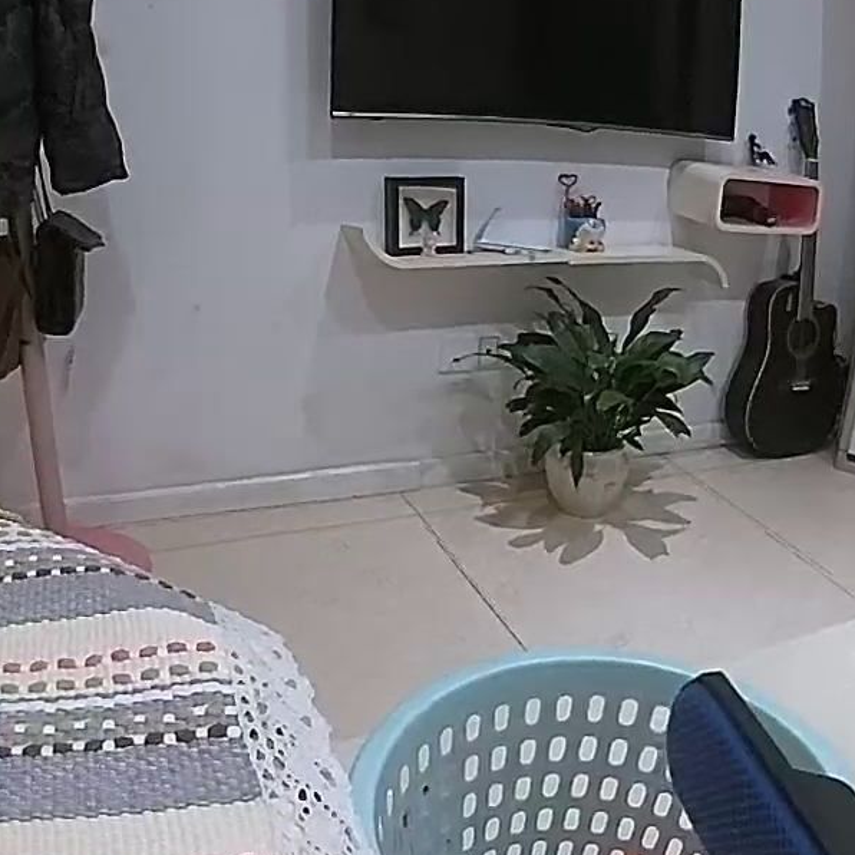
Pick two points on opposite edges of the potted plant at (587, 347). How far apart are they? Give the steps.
Actual span ≈ 44.0 cm
Endpoints: (550, 279), (638, 441)
Span in pixels = √((638 − 550)² + (441 − 279)²) = 184 px
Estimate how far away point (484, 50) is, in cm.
179.6
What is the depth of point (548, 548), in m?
1.931
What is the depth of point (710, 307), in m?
2.275
